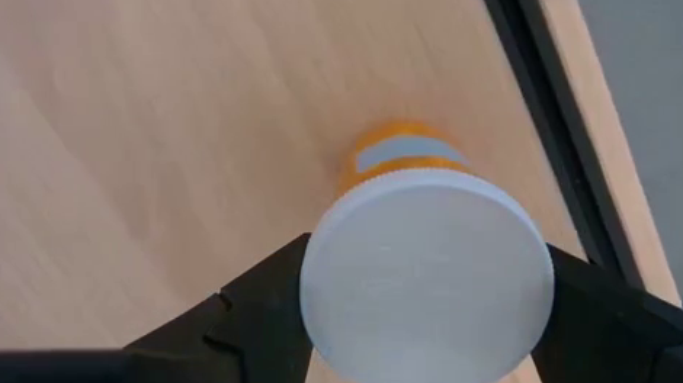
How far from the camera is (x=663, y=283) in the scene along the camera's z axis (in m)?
0.19

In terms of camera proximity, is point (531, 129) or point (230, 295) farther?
point (531, 129)

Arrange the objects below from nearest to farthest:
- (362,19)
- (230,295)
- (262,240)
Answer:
(230,295) → (362,19) → (262,240)

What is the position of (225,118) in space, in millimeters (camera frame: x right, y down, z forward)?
(-34, -22, 143)

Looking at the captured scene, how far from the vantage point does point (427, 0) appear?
133 millimetres

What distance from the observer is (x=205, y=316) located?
0.227 ft

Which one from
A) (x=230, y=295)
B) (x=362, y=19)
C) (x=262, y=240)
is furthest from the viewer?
(x=262, y=240)

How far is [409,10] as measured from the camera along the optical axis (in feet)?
0.44

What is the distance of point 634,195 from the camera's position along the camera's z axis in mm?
179

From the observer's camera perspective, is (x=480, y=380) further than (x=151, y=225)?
No

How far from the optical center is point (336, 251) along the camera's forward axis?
0.266 ft

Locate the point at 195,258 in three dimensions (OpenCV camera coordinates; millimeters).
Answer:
(-47, 22, 157)

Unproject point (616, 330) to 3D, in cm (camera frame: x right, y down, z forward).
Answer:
(3.9, 2.0, 6.6)

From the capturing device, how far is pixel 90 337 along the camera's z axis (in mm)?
166

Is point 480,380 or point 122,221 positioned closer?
point 480,380

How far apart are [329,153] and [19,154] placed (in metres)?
0.09

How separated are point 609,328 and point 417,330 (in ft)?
0.10

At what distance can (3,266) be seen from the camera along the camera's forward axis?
0.16 meters

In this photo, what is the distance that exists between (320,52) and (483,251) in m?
0.08

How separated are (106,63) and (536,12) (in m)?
0.13

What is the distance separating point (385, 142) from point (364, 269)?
5.4 cm

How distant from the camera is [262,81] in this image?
13.9 centimetres

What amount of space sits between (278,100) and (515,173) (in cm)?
7.8
